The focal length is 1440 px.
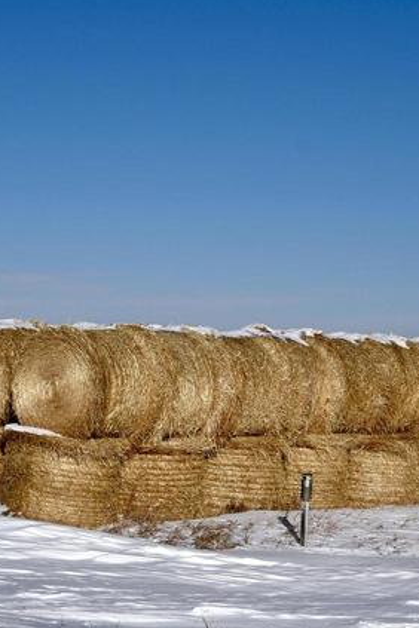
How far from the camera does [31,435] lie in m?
16.2

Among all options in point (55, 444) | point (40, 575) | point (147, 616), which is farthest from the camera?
point (55, 444)

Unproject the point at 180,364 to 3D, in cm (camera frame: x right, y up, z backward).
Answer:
(-33, -58, -1669)

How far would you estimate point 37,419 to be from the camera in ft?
53.5

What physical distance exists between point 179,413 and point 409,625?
6377 millimetres

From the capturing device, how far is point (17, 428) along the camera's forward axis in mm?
16404

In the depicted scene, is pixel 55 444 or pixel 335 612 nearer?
pixel 335 612

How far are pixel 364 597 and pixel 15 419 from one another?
589 cm

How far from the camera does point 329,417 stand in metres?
18.1

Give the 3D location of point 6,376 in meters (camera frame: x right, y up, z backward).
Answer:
(-2.34, -0.72, -16.84)

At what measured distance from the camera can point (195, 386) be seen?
16715mm

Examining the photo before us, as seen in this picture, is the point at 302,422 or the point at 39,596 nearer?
the point at 39,596

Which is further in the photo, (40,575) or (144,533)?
(144,533)

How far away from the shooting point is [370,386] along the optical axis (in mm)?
18440

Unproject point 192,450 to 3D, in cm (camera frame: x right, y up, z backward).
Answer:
(-20, -157, -1691)

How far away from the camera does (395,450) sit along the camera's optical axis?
1866 centimetres

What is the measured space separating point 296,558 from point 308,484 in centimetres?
95

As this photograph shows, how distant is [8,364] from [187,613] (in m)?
6.44

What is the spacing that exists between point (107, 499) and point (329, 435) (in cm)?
326

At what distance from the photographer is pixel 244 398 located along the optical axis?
1722 centimetres

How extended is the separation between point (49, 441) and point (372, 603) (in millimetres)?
5167

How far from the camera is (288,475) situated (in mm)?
17762

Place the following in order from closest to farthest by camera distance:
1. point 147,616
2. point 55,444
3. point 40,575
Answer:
point 147,616 → point 40,575 → point 55,444
